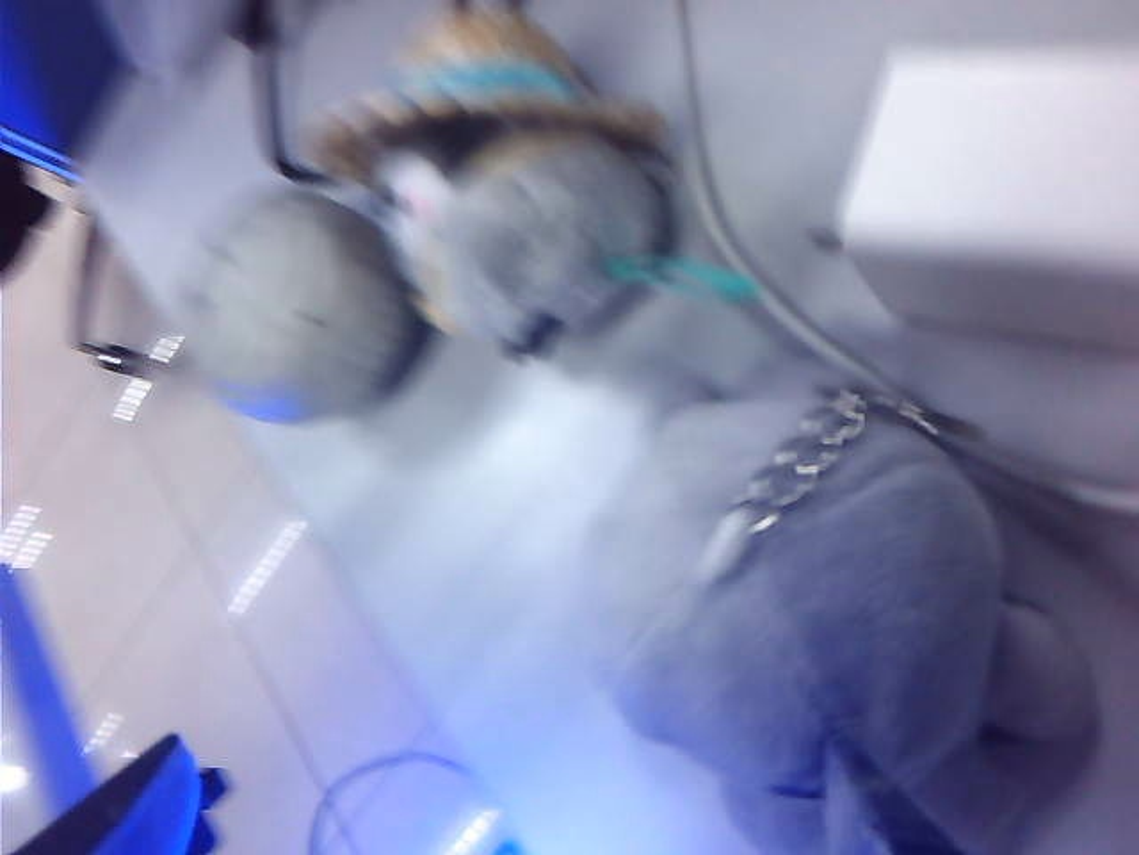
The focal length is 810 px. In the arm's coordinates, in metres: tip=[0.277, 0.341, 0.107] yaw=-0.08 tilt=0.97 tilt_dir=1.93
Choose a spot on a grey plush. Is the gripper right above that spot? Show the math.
Grey plush: at (840, 675)
Going straight down, the gripper lands at: (618, 728)
Error right in the picture ≈ 0.033 m
Error up in the picture ≈ 0.008 m
Picture right, in the arm's axes = (cos(yaw), sin(yaw)) = (cos(-0.08), sin(-0.08)) = (0.997, -0.080)
Picture up, in the arm's axes = (-sin(yaw), cos(yaw)) = (0.080, 0.997)
Move = error right · picture right + error up · picture up = 0.033 · (0.997, -0.080) + 0.008 · (0.080, 0.997) = (0.034, 0.005) m
Goal = tip + move = (0.277, 0.341) + (0.034, 0.005) = (0.311, 0.346) m
Length of the move = √(0.034² + 0.005²) = 0.034 m
Lined up (within 0.02 m)? 0.034 ≥ 0.02, so no
